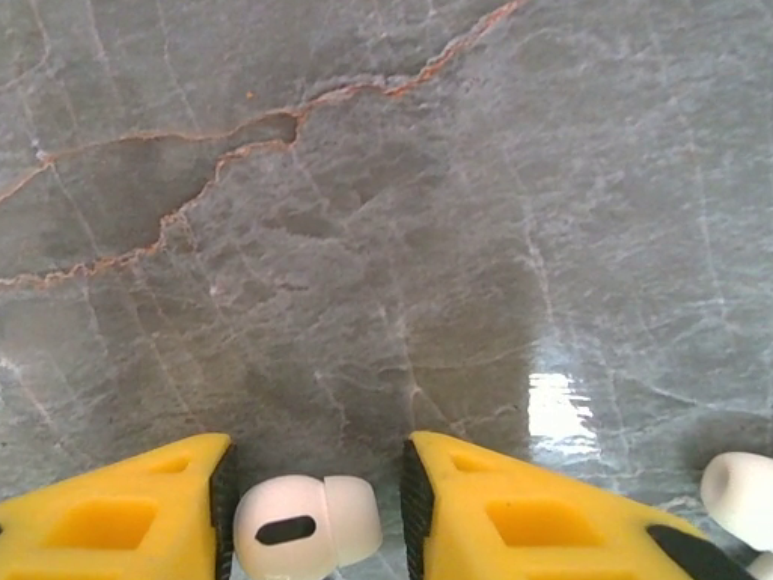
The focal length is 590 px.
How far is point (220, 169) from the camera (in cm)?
8.4
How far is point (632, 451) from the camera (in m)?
0.090
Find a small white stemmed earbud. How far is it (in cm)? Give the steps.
Pixel: (303, 526)
Opposite edges: (234, 540), (380, 540)
Apparent span = 380 - 234 = 146 px
Actual span ≈ 2.2 cm
Distance = focal length · actual span / apparent span = 590 · 2.2 / 146 = 8.9 cm
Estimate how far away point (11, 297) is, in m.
0.090
